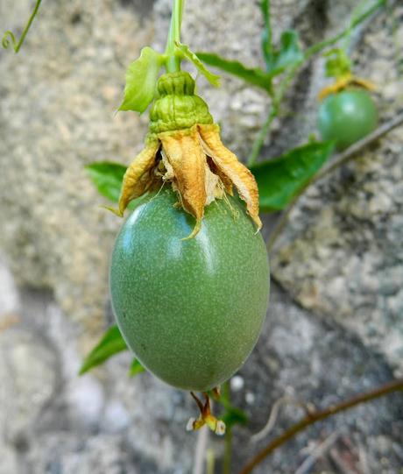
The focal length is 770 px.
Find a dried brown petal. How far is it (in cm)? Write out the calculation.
Pixel: (187, 170)
Opposite edges: (178, 130), (198, 230)
Size in the image = √((198 - 178)² + (230 - 130)²) = 102 px
Real size ≈ 2.7 cm
Depth = focal length × real size / size in the image = 770 × 2.7 / 102 = 20.4 cm
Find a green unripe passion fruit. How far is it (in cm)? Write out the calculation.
Pixel: (190, 290)
Opposite edges: (169, 188), (201, 390)
Size in the image = √((201 - 169)² + (390 - 188)²) = 205 px
Real size ≈ 5.3 cm
Depth = focal length × real size / size in the image = 770 × 5.3 / 205 = 19.9 cm
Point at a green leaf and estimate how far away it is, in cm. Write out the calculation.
Pixel: (289, 174)
Opposite edges: (259, 201), (333, 142)
Size in the image = √((333 - 259)² + (201 - 142)²) = 95 px
Real size ≈ 3.4 cm
Depth = focal length × real size / size in the image = 770 × 3.4 / 95 = 27.6 cm
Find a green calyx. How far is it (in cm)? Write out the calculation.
Pixel: (177, 104)
Opposite edges: (169, 130), (187, 73)
Size in the image = √((187 - 169)² + (130 - 73)²) = 60 px
Real size ≈ 1.7 cm
Depth = focal length × real size / size in the image = 770 × 1.7 / 60 = 21.8 cm
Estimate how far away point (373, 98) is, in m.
0.31
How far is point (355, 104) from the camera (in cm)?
30.1
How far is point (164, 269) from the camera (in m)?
0.20
